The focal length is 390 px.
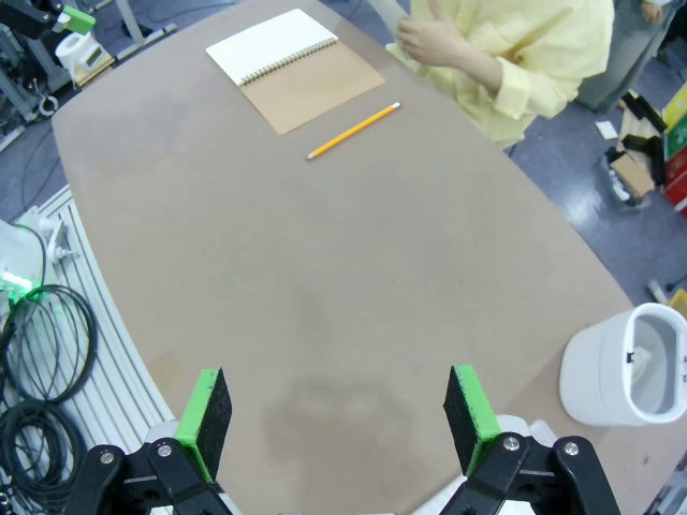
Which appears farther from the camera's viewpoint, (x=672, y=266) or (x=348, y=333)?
(x=672, y=266)

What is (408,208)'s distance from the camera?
51.9 centimetres

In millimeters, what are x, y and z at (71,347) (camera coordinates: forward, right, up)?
(572, -492, -144)

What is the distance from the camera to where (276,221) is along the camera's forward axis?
50.8cm

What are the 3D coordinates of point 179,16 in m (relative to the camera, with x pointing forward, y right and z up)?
(1.998, -1.068, 1.622)

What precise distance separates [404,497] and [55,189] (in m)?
2.001

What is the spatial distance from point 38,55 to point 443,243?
225.9 centimetres

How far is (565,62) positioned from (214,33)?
0.651m

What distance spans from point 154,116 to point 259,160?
227 millimetres

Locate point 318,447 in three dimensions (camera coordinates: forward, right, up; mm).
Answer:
(413, -30, -206)

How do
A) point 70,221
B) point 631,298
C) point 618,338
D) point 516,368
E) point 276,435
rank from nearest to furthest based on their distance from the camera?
point 618,338 → point 276,435 → point 516,368 → point 70,221 → point 631,298

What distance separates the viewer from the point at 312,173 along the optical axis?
535 millimetres

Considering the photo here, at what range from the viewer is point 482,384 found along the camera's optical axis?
441mm

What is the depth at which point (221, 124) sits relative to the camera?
56.5cm

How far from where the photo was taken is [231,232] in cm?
50.2

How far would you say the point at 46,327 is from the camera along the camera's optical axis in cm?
58.1

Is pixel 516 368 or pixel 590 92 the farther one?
pixel 590 92

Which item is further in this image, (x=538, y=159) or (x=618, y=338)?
(x=538, y=159)

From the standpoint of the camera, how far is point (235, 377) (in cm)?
43.9

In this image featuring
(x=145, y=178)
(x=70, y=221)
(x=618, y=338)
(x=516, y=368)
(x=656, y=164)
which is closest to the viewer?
(x=618, y=338)

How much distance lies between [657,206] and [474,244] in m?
1.877

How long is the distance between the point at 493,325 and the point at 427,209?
0.177m

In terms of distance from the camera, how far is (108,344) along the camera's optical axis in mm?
579
